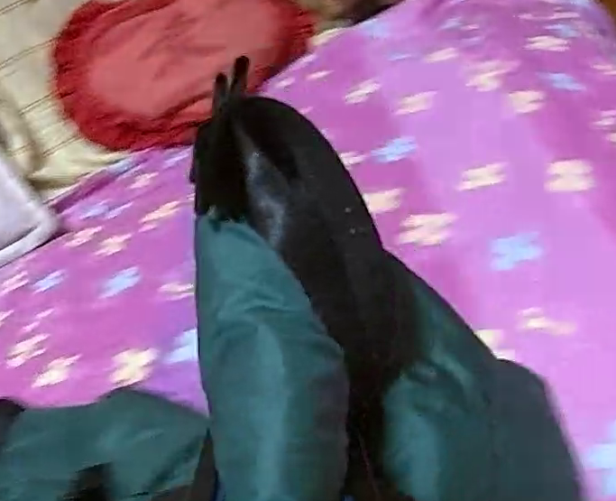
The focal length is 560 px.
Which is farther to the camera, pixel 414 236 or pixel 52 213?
pixel 52 213

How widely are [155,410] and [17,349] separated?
0.272 metres

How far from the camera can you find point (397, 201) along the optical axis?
451 millimetres

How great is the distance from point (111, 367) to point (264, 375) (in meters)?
0.356

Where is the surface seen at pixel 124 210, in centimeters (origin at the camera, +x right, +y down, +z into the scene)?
(-22.4, -5.1, 65.1)

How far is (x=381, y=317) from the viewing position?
0.382ft

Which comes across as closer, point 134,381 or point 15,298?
point 134,381

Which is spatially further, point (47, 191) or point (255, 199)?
point (47, 191)

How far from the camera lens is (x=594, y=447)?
23.1 cm

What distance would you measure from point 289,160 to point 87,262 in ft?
1.695

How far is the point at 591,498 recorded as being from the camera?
212 mm

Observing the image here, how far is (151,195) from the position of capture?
2.155ft

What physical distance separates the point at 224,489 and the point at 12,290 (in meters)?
0.619

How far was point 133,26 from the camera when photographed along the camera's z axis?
0.865m

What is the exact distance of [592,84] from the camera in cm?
48.7

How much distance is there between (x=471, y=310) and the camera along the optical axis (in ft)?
1.089

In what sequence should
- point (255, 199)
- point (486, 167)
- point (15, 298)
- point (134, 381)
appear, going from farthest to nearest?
point (15, 298)
point (486, 167)
point (134, 381)
point (255, 199)

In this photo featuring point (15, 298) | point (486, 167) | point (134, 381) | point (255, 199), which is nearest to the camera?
point (255, 199)

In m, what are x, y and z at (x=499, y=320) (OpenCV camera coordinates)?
(0.115, 0.040, 0.317)

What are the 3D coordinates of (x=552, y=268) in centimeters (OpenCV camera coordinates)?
(15.7, 0.9, 33.1)

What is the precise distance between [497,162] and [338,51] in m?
0.422

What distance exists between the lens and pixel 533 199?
388 millimetres

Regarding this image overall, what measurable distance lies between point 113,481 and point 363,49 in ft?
2.172
